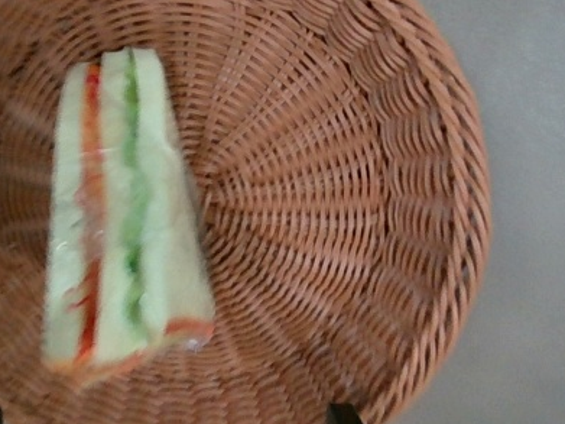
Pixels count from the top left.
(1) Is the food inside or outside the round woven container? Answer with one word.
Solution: Inside
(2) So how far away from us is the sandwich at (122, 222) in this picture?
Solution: 21.9 cm
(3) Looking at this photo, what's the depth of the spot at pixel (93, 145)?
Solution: 23.1 cm
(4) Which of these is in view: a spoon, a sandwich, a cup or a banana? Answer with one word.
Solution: Sandwich
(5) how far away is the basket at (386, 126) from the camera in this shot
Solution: 28.1 cm
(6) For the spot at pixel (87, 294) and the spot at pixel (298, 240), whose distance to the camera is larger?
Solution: the spot at pixel (298, 240)
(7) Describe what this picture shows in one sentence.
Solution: A wrapped sandwich with red and green fillings lies in a round brown wicker basket on a plain grey surface.
